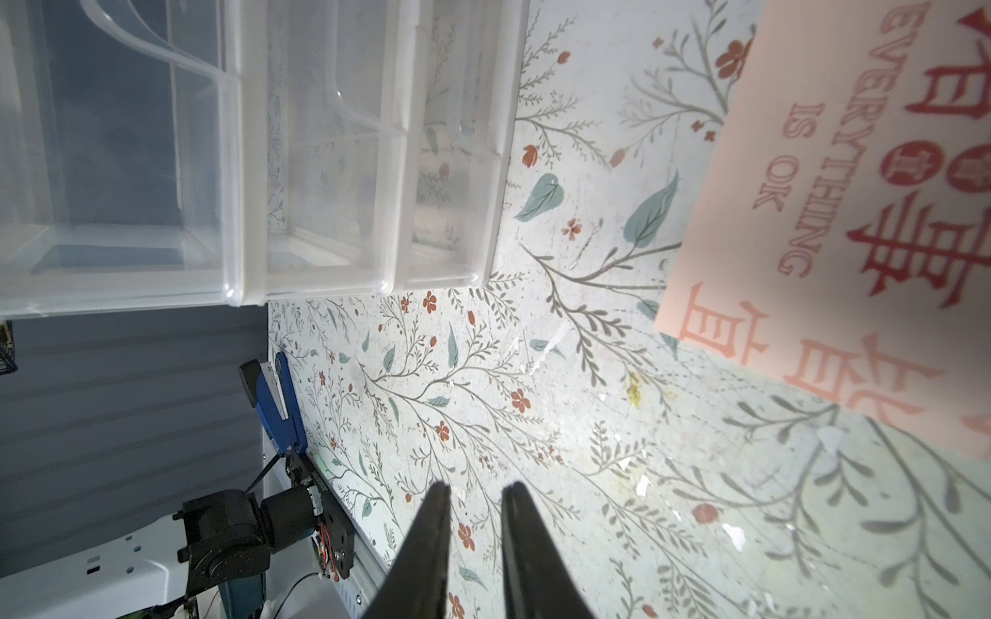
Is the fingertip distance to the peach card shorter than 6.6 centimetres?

No.

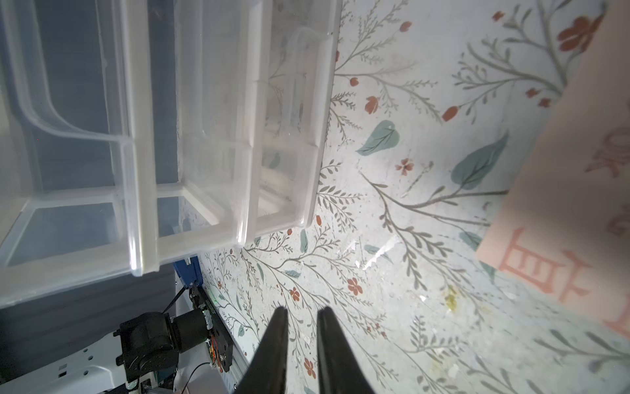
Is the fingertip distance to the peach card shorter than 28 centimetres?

Yes.

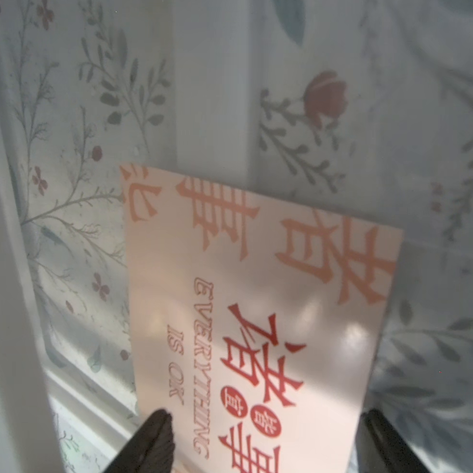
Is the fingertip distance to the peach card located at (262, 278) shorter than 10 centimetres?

Yes.

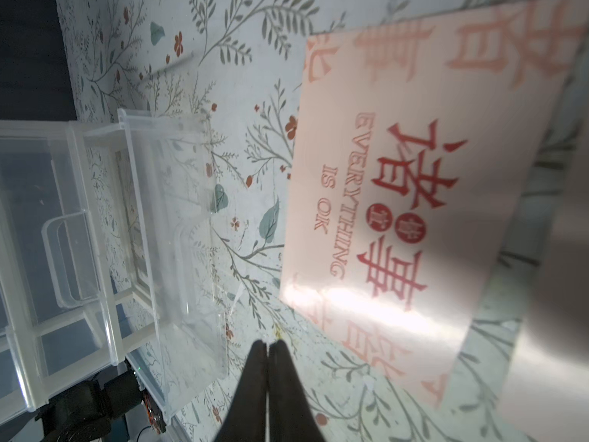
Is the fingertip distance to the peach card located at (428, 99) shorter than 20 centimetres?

Yes.

